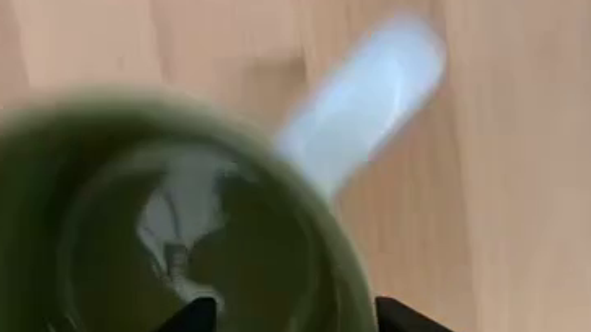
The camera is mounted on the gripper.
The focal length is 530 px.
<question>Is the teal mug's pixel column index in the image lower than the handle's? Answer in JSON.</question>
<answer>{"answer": "yes"}</answer>
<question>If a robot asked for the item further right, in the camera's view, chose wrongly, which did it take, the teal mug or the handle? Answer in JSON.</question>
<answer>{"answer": "the teal mug"}</answer>
